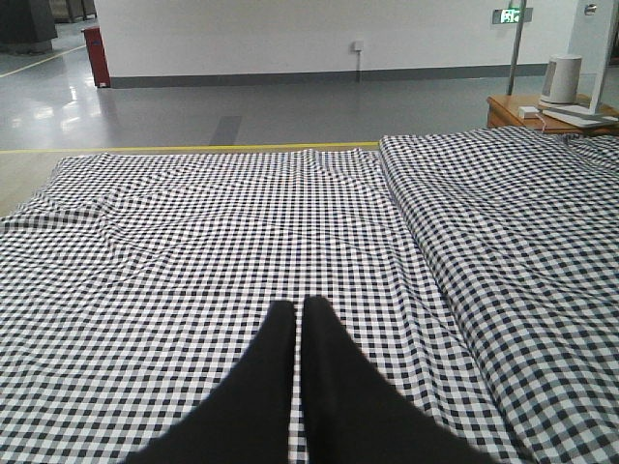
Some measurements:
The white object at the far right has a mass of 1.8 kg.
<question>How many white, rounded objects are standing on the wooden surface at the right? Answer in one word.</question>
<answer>One</answer>
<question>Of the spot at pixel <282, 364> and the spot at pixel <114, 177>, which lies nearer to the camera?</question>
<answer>the spot at pixel <282, 364></answer>
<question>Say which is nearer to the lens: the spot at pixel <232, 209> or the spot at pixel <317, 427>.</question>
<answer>the spot at pixel <317, 427></answer>
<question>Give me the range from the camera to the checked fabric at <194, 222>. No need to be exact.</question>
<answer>113 cm</answer>
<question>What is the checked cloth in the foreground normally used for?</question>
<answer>Covering a surface</answer>
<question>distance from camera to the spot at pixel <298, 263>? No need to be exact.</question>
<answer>96 cm</answer>
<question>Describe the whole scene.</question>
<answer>A black and white checked cloth covers most of the view, with a dark gripper reaching in from the bottom edge. Behind it is a grey floor and a white wall with a dark strip along its base. At the far right, a white object stands on a wooden surface.</answer>
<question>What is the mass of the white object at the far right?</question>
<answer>Its mass is 1.8 kg.</answer>
